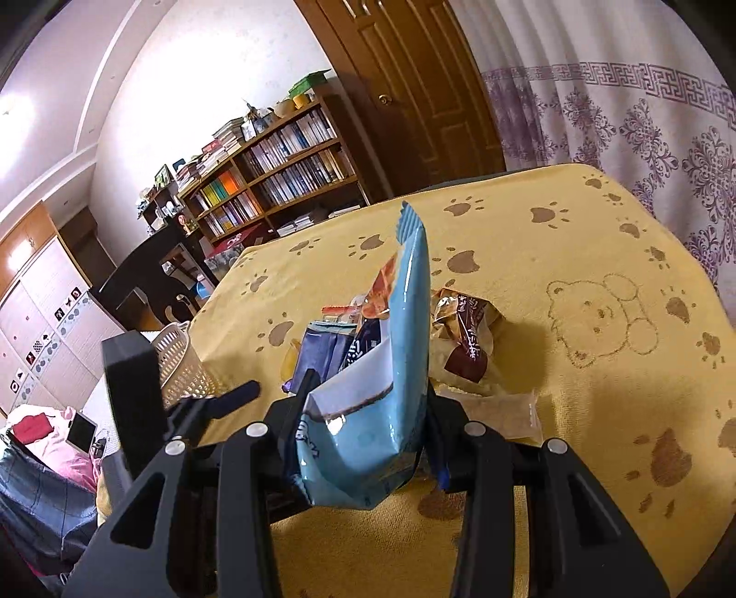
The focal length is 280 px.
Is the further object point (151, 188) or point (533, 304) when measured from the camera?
point (151, 188)

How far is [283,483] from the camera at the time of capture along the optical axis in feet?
0.21

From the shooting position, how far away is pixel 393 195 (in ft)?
5.84

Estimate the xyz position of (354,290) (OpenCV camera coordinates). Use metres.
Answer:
(-0.014, -0.017, 0.362)

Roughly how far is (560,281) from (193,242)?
2.84m

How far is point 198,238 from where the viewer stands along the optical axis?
2352 mm

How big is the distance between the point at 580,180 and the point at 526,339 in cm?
33.1

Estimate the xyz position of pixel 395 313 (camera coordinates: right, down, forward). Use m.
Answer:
(0.010, 0.003, 0.095)

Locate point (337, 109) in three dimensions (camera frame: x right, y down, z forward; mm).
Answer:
(-164, -1130, 1367)

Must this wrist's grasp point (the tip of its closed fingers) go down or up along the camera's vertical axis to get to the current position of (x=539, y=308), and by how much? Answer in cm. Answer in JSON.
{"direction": "up", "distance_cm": 3.1}

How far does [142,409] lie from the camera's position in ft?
0.29

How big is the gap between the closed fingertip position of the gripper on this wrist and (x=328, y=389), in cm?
4.0

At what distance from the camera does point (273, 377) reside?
30.6 centimetres

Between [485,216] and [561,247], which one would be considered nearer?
[561,247]

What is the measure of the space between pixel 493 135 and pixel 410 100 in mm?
522

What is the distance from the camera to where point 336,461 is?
0.248 feet

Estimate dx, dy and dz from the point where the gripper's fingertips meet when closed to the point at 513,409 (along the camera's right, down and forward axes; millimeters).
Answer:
(94, 32, 26)

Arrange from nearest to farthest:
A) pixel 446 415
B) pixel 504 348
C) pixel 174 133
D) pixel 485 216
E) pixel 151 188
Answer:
pixel 446 415 → pixel 504 348 → pixel 485 216 → pixel 174 133 → pixel 151 188

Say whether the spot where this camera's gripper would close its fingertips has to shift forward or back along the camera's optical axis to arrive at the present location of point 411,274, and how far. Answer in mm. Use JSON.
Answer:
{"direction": "back", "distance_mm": 32}

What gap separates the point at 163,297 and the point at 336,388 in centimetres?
95.3

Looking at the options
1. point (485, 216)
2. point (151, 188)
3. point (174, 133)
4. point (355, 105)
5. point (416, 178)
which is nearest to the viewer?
point (485, 216)

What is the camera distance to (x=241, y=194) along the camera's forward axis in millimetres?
1922

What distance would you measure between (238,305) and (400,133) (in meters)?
1.51

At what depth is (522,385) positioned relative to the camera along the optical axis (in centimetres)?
18.2

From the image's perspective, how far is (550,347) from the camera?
0.19m

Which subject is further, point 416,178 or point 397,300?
point 416,178

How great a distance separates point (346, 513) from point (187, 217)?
284.2cm
